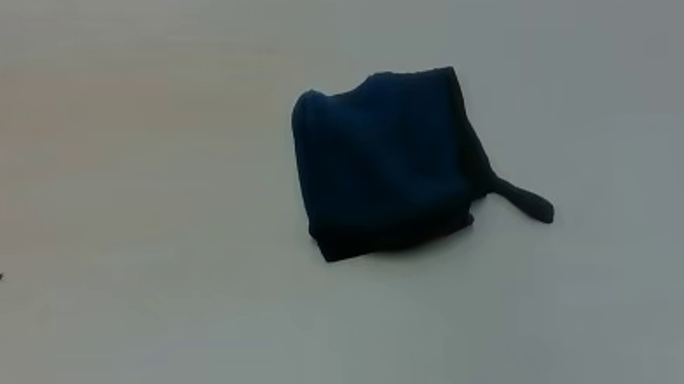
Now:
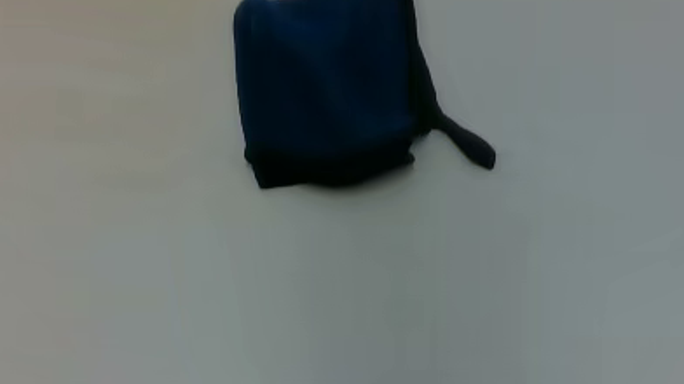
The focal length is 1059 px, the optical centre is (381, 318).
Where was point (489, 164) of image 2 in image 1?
[548, 219]
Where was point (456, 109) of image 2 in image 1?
[508, 172]
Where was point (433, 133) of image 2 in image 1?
[490, 196]
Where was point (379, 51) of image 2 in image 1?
[430, 129]
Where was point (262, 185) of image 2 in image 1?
[328, 259]
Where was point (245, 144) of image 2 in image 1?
[308, 221]
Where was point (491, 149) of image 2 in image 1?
[548, 204]
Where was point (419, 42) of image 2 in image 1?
[468, 118]
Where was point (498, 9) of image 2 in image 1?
[541, 84]
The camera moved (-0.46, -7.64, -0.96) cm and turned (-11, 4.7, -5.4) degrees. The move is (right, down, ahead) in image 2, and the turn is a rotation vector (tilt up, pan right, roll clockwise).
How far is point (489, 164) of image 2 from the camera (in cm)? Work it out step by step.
In image 1: (548, 219)
Lens distortion: small
Corrected for the turn = (548, 219) rotated by (11, -4.7, 5.4) degrees = (483, 23)
Parallax in y = 23 - 164 = -141 px
Pixels from centre = 23 - 318 = -295 px
Depth = (focal length * move down - pixels from centre * move ahead) / parallax = (1059 * (-7.64) - (-295) * (-0.96)) / (-141) = (-8090.76 - 283.2) / (-141) = -8373.96 / (-141) = 59.4 cm
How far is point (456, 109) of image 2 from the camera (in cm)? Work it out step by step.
In image 1: (508, 172)
Lens distortion: small
Corrected for the turn = (508, 172) rotated by (11, -4.7, 5.4) degrees = (448, -32)
Parallax in y = -32 - 109 = -141 px
Pixels from centre = -32 - 318 = -350 px
Depth = (focal length * move down - pixels from centre * move ahead) / parallax = (1059 * (-7.64) - (-350) * (-0.96)) / (-141) = (-8090.76 - 336) / (-141) = -8426.76 / (-141) = 59.8 cm
